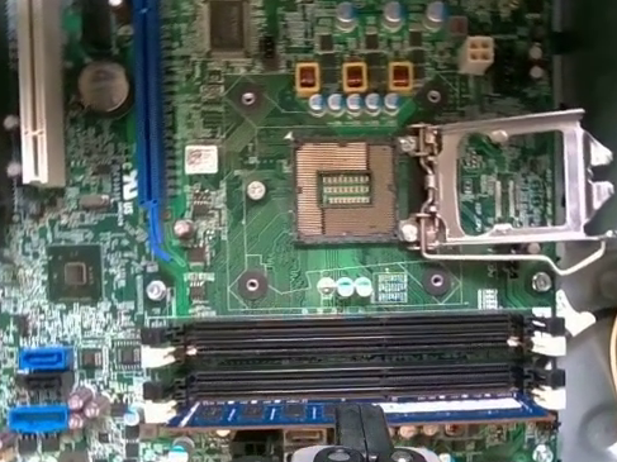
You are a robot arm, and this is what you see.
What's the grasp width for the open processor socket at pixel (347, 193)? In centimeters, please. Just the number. 3.9
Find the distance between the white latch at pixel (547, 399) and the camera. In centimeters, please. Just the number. 18.8
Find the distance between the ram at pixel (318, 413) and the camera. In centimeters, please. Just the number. 18.8
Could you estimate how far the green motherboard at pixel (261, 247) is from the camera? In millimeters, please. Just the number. 203
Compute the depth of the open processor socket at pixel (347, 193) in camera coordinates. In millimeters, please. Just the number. 203
